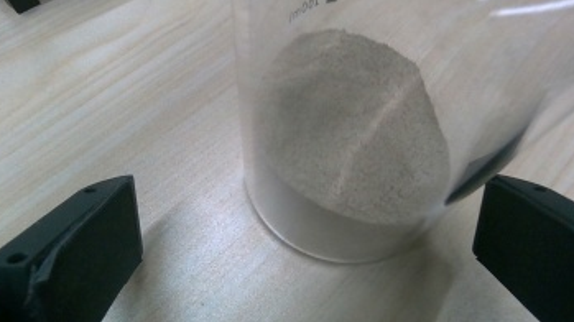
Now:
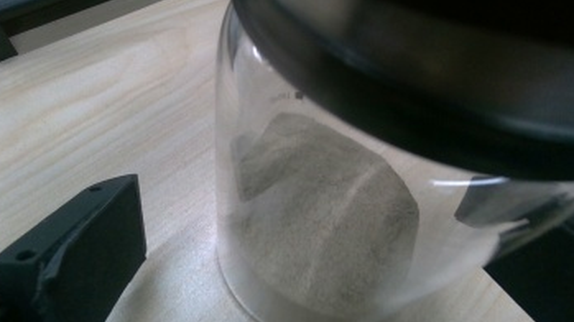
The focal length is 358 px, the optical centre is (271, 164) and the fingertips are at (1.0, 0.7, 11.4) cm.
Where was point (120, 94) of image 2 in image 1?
[142, 36]
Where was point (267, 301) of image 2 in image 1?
[296, 216]
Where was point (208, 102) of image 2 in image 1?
[229, 40]
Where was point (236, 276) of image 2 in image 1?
[264, 203]
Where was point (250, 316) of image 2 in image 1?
[281, 241]
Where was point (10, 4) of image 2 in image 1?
out of view
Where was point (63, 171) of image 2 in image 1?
[91, 112]
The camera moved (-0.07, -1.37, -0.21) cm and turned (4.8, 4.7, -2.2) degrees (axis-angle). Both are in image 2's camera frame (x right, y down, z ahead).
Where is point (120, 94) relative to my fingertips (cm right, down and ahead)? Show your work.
In image 1: (142, 36)
Lens distortion: small
Corrected for the turn = (142, 36) rotated by (-4.8, -4.7, 2.2) degrees = (116, 60)
Disparity in y = 60 - 94 = -34 px
Pixels from centre = 60 - 164 = -104 px
Depth = (focal length * move down - pixels from centre * move ahead) / disparity = (358 * (-1.37) - (-104) * (-0.21)) / (-34) = (-490.46 - 21.84) / (-34) = -512.3 / (-34) = 15.1 cm
Right of the camera = (x - centre x) * depth / focal length = (120 - 271) * 15.1 / 358 = -6.4 cm
Down from the camera = (y - centre y) * depth / focal length = (94 - 164) * 15.1 / 358 = -3.0 cm
Offset = (right, down, depth) - fingertips = (-6.4, -3.0, 15.1) - (1.0, 0.7, 11.4) = (-7.4, -3.7, 3.7) cm
Would the fingertips close on that exact spot? no
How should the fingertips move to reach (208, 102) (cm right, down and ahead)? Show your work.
In image 1: (229, 40)
Lens distortion: small
Corrected for the turn = (229, 40) rotated by (-4.8, -4.7, 2.2) degrees = (205, 69)
Disparity in y = 69 - 102 = -33 px
Pixels from centre = 69 - 164 = -95 px
Depth = (focal length * move down - pixels from centre * move ahead) / disparity = (358 * (-1.37) - (-95) * (-0.21)) / (-33) = (-490.46 - 19.95) / (-33) = -510.41 / (-33) = 15.5 cm
Right of the camera = (x - centre x) * depth / focal length = (208 - 271) * 15.5 / 358 = -2.7 cm
Down from the camera = (y - centre y) * depth / focal length = (102 - 164) * 15.5 / 358 = -2.7 cm
Offset = (right, down, depth) - fingertips = (-2.7, -2.7, 15.5) - (1.0, 0.7, 11.4) = (-3.7, -3.4, 4.1) cm
Would the fingertips close on that exact spot? no
